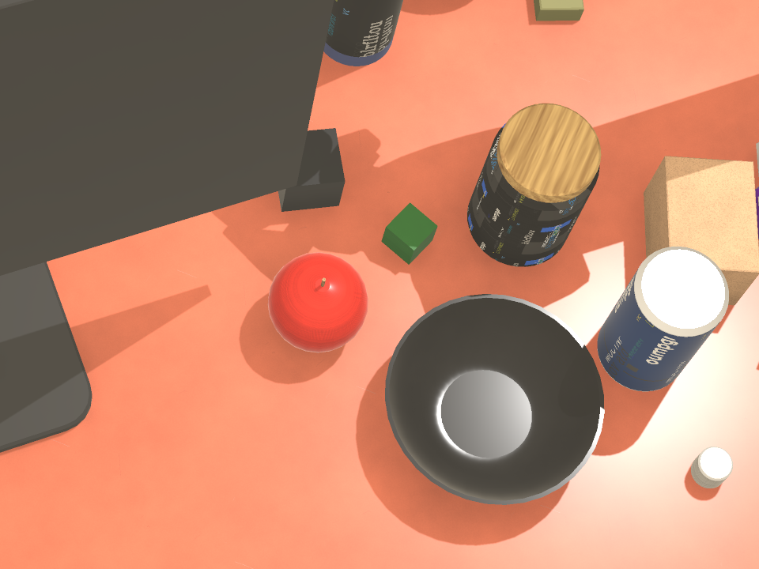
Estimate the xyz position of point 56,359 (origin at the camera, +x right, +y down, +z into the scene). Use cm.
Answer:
(-22.6, 5.2, 141.5)

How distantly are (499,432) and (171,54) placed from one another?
43.7 centimetres

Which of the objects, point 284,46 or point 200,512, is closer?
point 284,46

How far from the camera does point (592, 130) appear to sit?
1402 millimetres

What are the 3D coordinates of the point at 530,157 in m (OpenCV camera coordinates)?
(0.103, -0.087, 1.388)

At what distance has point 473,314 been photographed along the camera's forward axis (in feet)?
4.747

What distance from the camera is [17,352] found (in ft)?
4.636

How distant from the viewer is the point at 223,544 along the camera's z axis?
1.390 meters

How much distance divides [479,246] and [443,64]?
15.6cm

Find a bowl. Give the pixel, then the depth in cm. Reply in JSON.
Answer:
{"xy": [494, 399], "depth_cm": 145.0}

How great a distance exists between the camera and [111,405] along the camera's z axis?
1417 millimetres

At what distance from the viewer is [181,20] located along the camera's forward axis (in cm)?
110.0

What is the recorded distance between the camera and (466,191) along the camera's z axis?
151.4 cm

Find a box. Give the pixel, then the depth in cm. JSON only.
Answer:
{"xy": [706, 215], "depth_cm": 145.7}

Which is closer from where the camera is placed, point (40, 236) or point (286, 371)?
point (40, 236)

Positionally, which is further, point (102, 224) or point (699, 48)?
point (699, 48)

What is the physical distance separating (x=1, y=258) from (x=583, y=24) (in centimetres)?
52.5

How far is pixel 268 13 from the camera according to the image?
1.130 meters

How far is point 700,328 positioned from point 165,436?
0.377 meters
